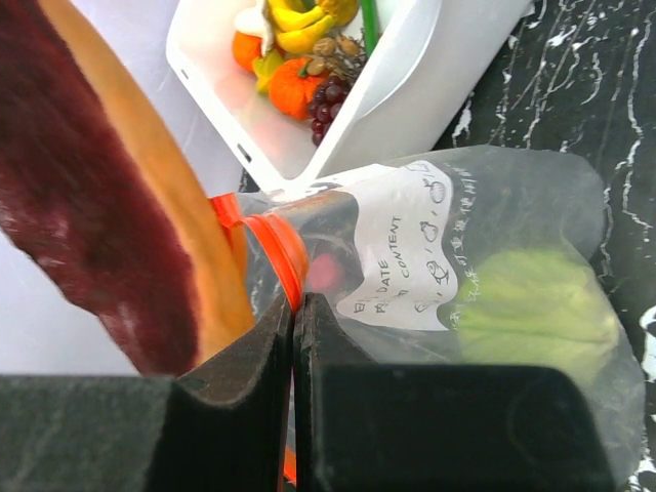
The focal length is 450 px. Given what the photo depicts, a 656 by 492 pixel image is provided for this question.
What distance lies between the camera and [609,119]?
1.107 ft

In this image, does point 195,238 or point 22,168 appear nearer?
point 22,168

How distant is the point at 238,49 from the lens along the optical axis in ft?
2.062

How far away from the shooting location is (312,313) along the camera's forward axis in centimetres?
11.8

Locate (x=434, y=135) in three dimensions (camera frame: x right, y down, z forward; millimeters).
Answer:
(101, -105, 424)

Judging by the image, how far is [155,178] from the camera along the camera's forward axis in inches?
7.02

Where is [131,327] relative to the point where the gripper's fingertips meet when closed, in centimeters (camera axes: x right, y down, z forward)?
(-6.7, 1.3, 2.3)

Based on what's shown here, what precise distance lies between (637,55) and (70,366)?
0.748 meters

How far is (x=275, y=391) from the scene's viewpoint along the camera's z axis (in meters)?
0.093

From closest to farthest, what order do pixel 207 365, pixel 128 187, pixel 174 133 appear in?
1. pixel 207 365
2. pixel 128 187
3. pixel 174 133

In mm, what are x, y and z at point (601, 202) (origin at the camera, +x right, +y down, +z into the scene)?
(204, -32, 333)

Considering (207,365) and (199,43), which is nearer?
(207,365)

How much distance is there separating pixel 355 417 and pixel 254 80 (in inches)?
25.85

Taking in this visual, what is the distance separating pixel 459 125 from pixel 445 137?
1.8 cm

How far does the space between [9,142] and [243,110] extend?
1.344 ft

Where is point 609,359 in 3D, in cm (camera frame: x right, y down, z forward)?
(18.8, 7.6, 29.6)

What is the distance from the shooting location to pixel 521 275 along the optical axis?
1.027 ft

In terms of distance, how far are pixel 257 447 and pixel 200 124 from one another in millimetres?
683

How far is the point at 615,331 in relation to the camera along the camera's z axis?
0.987 feet

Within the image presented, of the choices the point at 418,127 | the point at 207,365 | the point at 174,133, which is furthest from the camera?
the point at 174,133

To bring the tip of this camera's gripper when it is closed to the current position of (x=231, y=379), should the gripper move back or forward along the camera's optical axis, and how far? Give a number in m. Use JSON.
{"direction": "back", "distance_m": 0.071}

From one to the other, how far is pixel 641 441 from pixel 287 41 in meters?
0.534

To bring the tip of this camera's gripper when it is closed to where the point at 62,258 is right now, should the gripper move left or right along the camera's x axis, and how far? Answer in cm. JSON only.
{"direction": "left", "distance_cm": 8.5}

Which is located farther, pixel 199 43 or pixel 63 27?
pixel 199 43

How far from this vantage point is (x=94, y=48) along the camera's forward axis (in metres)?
0.167

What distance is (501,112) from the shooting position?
0.402 meters

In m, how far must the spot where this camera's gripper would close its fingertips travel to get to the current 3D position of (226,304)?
0.052
